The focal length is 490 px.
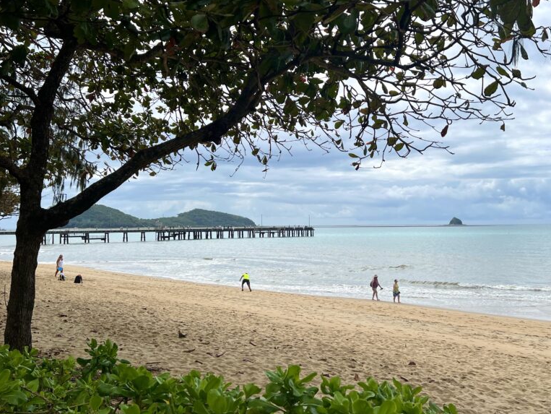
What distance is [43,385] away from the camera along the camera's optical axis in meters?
2.06

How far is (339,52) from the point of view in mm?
3556

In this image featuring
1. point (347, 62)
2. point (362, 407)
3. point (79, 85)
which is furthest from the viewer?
point (79, 85)

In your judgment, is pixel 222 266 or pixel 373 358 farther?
pixel 222 266

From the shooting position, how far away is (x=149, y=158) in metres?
4.26

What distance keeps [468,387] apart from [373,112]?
12.9ft

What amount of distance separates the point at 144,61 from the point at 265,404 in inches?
137

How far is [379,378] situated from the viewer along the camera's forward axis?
639 centimetres

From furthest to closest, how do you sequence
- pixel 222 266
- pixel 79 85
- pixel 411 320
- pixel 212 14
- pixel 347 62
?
pixel 222 266
pixel 411 320
pixel 79 85
pixel 347 62
pixel 212 14

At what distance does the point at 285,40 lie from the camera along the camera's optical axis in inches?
130

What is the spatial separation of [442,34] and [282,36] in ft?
5.17

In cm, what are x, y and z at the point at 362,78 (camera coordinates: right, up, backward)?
(73, 108, -408)

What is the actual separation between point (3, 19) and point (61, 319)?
7.64 metres

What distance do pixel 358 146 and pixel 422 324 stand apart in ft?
31.3

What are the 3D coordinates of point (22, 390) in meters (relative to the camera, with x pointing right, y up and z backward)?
(-0.90, -0.65, -1.81)

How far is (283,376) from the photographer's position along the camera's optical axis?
1750mm

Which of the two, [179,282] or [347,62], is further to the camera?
[179,282]

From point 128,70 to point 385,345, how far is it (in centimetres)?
621

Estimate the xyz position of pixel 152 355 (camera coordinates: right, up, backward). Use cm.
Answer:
(-168, -204, -689)

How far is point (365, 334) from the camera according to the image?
988cm

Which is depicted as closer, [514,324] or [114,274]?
[514,324]

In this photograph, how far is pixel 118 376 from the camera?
6.34 feet

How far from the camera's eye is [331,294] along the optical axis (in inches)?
961
